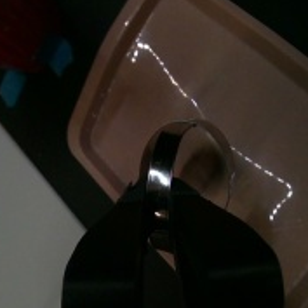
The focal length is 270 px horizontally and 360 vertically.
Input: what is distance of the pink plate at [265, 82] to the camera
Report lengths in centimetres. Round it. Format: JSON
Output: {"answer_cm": 22}
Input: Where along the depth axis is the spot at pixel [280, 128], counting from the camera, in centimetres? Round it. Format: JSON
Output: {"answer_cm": 21}
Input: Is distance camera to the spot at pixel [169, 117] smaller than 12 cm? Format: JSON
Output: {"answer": false}
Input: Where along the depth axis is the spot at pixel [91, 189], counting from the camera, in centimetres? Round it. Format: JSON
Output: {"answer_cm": 25}
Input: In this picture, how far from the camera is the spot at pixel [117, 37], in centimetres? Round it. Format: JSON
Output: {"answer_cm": 24}
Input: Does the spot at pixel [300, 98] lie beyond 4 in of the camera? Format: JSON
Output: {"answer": true}
